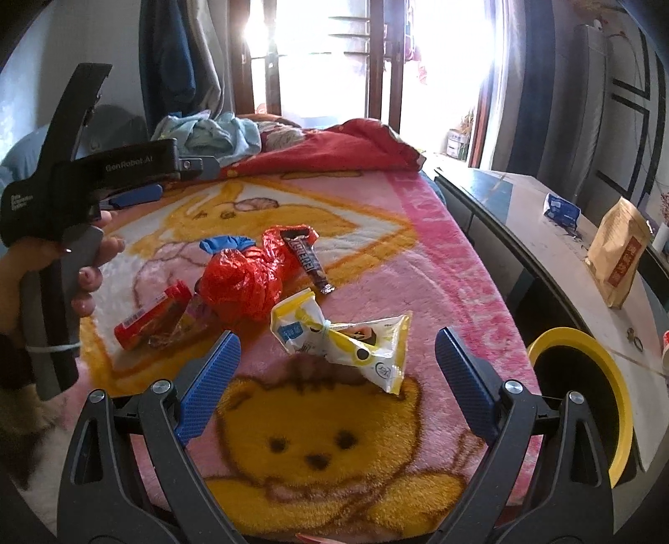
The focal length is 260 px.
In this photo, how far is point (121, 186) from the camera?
9.8 cm

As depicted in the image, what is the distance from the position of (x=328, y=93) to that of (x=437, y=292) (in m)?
1.59

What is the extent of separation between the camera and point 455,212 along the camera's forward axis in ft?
2.95

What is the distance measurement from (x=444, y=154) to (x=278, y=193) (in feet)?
9.52

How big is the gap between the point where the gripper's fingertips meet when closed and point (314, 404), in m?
0.08

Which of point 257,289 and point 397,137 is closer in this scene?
point 257,289

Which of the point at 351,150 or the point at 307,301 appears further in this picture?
the point at 351,150

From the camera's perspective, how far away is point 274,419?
0.16 m

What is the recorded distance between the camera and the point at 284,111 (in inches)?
55.28

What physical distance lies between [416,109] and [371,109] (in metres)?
1.05

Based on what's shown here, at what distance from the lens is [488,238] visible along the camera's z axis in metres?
0.72

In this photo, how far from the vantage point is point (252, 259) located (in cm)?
22.1

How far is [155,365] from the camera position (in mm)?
183

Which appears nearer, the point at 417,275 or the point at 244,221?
the point at 417,275

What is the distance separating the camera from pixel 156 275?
276mm

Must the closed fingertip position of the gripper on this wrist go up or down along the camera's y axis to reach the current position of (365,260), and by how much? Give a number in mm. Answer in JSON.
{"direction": "up", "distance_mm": 43}

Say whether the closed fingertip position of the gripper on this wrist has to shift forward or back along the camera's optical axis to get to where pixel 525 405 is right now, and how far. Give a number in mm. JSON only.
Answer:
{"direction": "back", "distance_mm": 76}

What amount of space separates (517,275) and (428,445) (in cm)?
65.3

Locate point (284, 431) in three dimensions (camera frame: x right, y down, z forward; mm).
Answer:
(-35, 117, 154)

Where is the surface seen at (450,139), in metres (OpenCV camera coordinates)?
(1.363, -1.476, 2.528)

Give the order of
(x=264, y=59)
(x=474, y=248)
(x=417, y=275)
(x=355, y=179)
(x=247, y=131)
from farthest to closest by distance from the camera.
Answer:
1. (x=264, y=59)
2. (x=474, y=248)
3. (x=247, y=131)
4. (x=355, y=179)
5. (x=417, y=275)

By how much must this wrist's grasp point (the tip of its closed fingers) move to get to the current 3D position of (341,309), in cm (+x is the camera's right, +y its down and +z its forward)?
(0.6, 0.4, 11.1)

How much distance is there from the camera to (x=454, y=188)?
34.07 inches

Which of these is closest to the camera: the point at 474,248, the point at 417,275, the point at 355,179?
the point at 417,275

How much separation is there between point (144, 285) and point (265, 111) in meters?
1.51

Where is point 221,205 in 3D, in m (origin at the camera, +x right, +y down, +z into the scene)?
(-0.196, -0.107, 0.410)

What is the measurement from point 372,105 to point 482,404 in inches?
67.12
